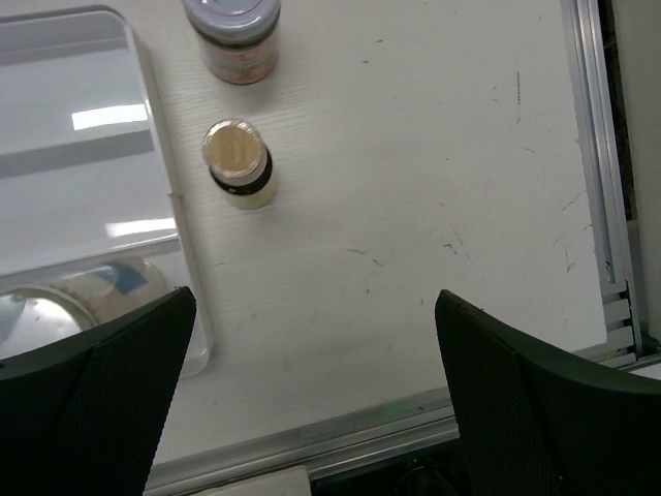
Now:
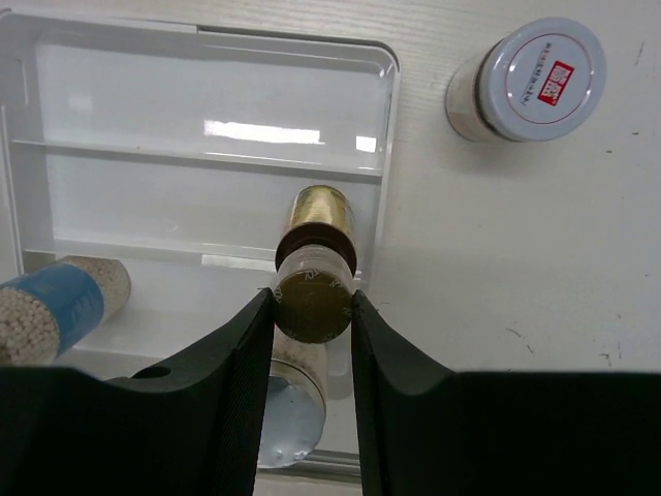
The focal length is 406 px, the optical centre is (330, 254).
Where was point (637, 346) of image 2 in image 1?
[473, 229]
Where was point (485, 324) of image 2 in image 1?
[327, 254]
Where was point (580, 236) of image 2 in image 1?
[376, 142]
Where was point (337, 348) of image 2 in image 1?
on the gripper
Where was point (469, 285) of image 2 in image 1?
[295, 220]
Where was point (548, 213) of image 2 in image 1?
[339, 130]
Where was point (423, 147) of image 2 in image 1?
[200, 103]
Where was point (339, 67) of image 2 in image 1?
[90, 51]
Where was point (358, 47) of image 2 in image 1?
[83, 14]
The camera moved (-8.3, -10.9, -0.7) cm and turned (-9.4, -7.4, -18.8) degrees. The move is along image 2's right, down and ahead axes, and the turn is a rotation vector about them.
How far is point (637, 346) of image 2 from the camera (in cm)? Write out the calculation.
In image 1: (473, 229)
Lens distortion: small
Corrected for the turn = (473, 229) rotated by (9.4, 7.4, 18.8) degrees = (549, 219)
Disparity in y = 219 - 346 = -127 px
Pixels from centre = 219 - 254 = -35 px
Depth = (focal length * move down - pixels from centre * move ahead) / disparity = (406 * (-10.9) - (-35) * (-0.7)) / (-127) = (-4425.4 - 24.5) / (-127) = -4449.9 / (-127) = 35.0 cm
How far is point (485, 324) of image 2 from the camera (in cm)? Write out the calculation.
In image 1: (327, 254)
Lens distortion: small
Corrected for the turn = (327, 254) rotated by (9.4, 7.4, 18.8) degrees = (390, 195)
Disparity in y = 195 - 324 = -129 px
Pixels from centre = 195 - 254 = -59 px
Depth = (focal length * move down - pixels from centre * move ahead) / disparity = (406 * (-10.9) - (-59) * (-0.7)) / (-129) = (-4425.4 - 41.3) / (-129) = -4466.7 / (-129) = 34.6 cm
